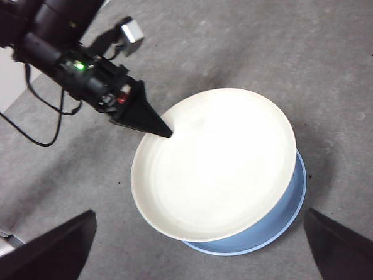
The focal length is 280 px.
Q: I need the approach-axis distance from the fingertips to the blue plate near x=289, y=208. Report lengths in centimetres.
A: 19
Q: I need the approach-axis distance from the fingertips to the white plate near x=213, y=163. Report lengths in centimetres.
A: 22
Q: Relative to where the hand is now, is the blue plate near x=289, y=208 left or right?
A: right
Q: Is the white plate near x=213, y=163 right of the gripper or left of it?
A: right
